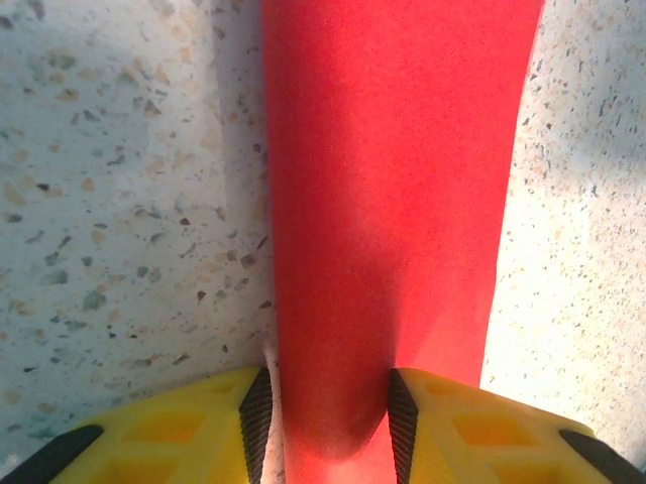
Q1. the surface at (502, 203) or the surface at (422, 162) nearer to camera
A1. The surface at (422, 162).

Q2. the surface at (39, 122) or the surface at (420, 161) nearer to camera
A2. The surface at (39, 122).

Q3. What depth would a depth sensor at the camera report for the surface at (71, 334) (inches)?
A3. 2.7 in.

Q4. What's the range from the camera to the surface at (515, 427) (inches)?
A4. 2.4 in.

Q5. Where along the depth axis is the surface at (462, 387), counting from the camera (inches)?
A5. 3.0 in.

Q6. Distance between the surface at (71, 334) and the surface at (502, 203) please
Give it in inches.
A6. 4.5 in.

Q7. The surface at (515, 427) from the surface at (462, 387), distance (inches)?
A7. 0.6 in.

